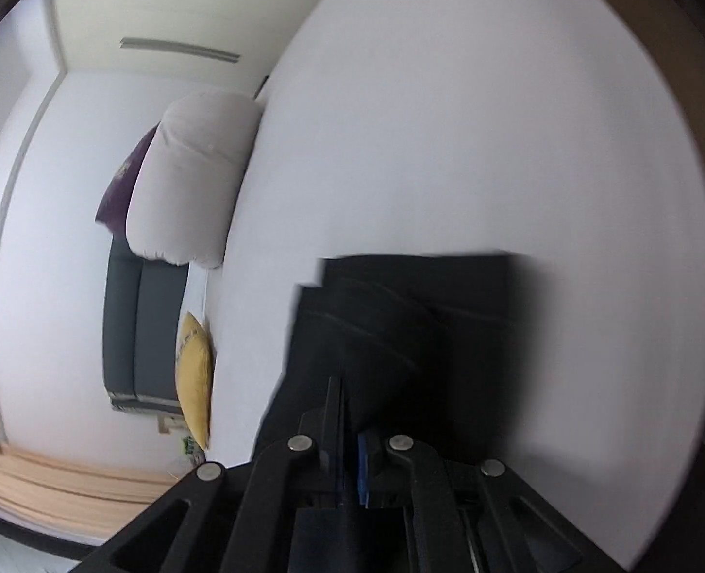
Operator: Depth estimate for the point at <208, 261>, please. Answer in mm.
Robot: 883 millimetres, roughly.
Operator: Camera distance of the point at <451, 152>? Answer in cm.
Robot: I'd say 15.7 centimetres.
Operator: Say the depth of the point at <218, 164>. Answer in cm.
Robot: Roughly 80.2 centimetres from the viewpoint.
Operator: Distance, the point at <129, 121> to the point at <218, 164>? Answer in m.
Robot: They're about 1.630 metres apart.
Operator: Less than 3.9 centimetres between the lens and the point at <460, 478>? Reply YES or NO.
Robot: NO
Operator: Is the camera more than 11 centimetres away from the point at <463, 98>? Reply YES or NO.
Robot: YES
